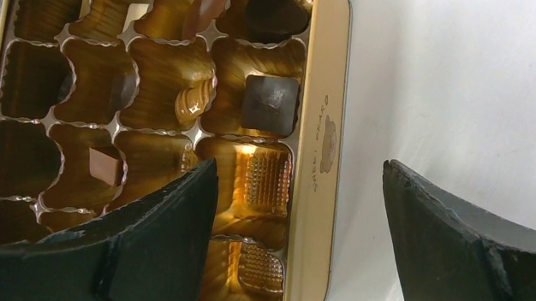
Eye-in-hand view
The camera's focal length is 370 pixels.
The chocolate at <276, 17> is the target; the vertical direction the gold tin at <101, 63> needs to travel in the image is up.
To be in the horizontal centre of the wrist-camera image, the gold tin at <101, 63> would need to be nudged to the right.
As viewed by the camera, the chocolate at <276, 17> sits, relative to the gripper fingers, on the left.
